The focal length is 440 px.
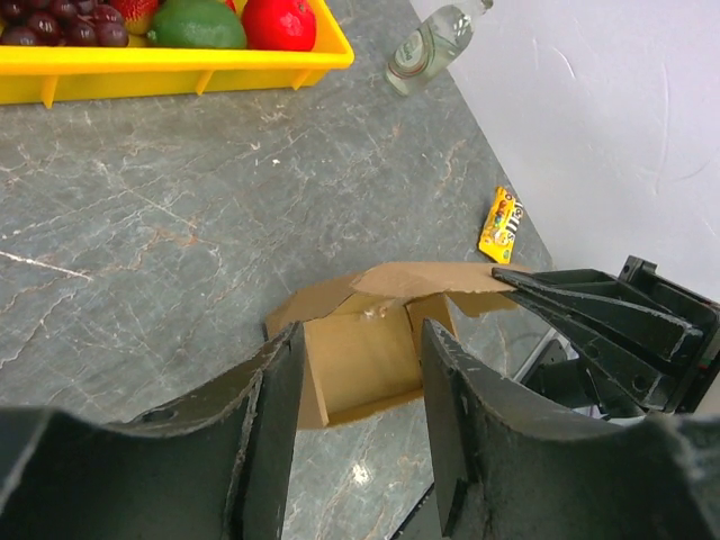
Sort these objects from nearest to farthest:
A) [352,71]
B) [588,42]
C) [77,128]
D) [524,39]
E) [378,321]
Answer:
[77,128]
[378,321]
[352,71]
[588,42]
[524,39]

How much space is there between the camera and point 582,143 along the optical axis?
0.75 metres

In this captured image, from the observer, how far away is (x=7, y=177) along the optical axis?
283mm

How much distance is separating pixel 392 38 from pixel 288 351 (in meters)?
0.72

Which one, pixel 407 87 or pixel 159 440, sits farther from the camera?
pixel 407 87

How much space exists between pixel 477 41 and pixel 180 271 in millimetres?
712

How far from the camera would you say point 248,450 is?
7.8 cm

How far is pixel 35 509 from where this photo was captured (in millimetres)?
34

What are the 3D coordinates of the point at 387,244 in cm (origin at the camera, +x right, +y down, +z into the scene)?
(2.4, -3.0, 50.9)

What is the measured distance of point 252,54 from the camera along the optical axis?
1.251ft

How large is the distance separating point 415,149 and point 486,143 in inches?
9.18

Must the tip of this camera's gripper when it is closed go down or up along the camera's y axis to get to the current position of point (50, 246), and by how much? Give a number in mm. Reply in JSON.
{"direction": "up", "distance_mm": 35}

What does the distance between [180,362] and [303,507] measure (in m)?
0.14

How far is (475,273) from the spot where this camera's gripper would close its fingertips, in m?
0.17

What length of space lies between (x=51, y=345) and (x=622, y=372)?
1.107 feet

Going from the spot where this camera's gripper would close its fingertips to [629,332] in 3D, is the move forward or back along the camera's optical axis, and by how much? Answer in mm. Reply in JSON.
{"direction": "forward", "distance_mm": 98}

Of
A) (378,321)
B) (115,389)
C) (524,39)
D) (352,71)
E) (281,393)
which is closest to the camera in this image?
(281,393)

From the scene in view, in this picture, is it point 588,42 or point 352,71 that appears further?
point 588,42

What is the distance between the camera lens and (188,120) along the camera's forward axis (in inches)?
15.40

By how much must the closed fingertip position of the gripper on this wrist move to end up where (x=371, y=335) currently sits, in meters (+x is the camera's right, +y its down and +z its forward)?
(0.007, 0.045, 0.289)

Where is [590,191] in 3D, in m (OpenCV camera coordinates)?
(0.388, -0.138, 0.762)

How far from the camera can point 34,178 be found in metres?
0.29

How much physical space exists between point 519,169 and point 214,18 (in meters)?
0.61

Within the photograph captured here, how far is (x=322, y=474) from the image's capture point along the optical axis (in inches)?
13.82

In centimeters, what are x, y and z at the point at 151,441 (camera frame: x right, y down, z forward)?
(-2.2, 1.7, 4.4)

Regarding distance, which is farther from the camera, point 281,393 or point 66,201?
point 66,201

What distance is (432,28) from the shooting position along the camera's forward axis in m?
0.58
